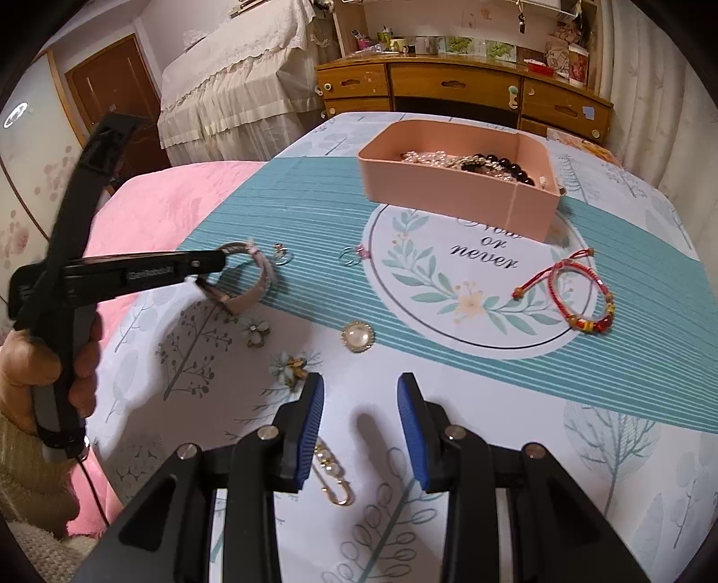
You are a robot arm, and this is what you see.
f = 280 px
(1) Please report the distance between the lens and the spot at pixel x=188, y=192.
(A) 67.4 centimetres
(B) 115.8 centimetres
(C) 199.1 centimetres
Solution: (A) 67.4 centimetres
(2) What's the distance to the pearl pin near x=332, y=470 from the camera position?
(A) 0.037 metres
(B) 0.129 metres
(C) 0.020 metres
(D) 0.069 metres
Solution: (B) 0.129 metres
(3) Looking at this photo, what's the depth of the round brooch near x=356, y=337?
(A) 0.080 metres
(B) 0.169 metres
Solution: (B) 0.169 metres
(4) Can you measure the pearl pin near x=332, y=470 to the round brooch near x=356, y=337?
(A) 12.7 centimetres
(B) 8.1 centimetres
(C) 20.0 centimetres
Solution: (B) 8.1 centimetres
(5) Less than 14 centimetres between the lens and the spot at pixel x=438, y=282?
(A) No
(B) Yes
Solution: (A) No
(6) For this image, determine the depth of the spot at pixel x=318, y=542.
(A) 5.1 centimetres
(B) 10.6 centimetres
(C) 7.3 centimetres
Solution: (B) 10.6 centimetres
